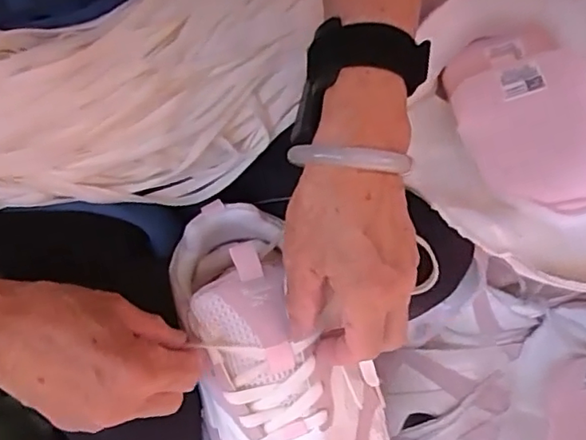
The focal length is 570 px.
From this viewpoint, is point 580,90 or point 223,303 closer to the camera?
point 223,303

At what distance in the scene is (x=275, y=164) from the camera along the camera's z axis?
0.41 metres

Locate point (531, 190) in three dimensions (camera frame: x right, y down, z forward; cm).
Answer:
(14.1, -1.6, 36.2)

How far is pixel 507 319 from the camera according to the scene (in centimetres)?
56.2

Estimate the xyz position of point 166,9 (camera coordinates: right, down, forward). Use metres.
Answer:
(-0.083, -0.134, 0.371)

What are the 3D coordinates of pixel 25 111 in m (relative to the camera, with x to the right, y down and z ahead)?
(-0.155, -0.062, 0.322)

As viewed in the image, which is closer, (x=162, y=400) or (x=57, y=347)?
(x=57, y=347)

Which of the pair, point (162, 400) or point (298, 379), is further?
point (298, 379)

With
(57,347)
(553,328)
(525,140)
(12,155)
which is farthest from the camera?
(553,328)

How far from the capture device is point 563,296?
0.54 metres

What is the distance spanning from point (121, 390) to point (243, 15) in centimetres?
25.5

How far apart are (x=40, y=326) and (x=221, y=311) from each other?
113 millimetres

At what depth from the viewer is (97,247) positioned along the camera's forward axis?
410 millimetres

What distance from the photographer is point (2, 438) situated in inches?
19.64

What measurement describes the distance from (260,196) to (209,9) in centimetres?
12.8

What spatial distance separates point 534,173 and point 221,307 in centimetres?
20.7

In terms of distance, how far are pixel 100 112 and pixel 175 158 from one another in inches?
2.43

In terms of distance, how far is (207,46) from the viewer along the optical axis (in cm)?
38.3

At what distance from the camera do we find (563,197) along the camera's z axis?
0.35 meters

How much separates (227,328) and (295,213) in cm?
8.9

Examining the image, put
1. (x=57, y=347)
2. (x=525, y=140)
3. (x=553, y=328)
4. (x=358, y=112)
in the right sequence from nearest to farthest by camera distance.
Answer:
(x=57, y=347)
(x=358, y=112)
(x=525, y=140)
(x=553, y=328)

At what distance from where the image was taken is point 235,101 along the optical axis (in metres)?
0.39

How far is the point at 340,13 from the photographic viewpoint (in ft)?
1.00
